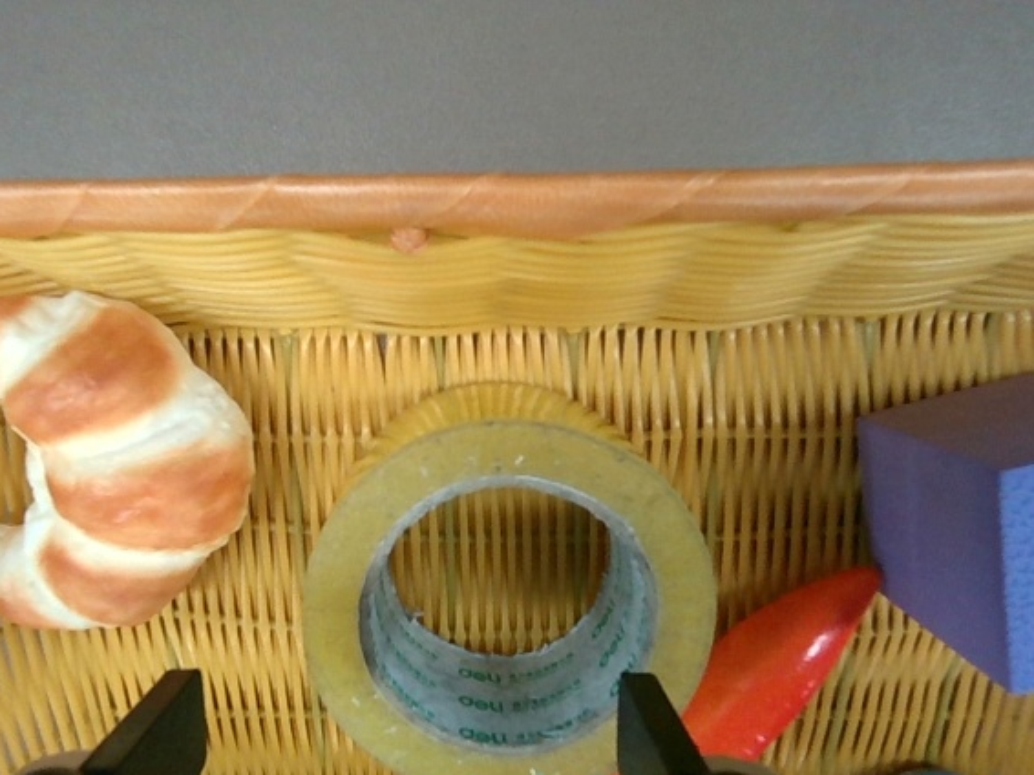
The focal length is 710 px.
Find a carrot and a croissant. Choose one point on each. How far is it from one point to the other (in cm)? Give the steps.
Carrot: pixel (740, 704), depth ≈ 21.6 cm
Croissant: pixel (103, 457), depth ≈ 17.8 cm
Difference in the image plane ≈ 19.2 cm
Depth difference = 21.6 - 17.8 = 3.8 cm
Total distance = √(difference in the image plane² + depth difference²) = √(19.2² + 3.8²) = 19.6 cm
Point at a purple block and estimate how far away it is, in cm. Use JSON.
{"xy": [960, 530], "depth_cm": 17.9}
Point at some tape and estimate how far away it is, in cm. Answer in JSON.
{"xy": [508, 593], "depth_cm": 24.1}
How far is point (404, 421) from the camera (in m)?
0.208
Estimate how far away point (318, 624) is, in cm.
19.0
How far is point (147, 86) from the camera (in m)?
0.204
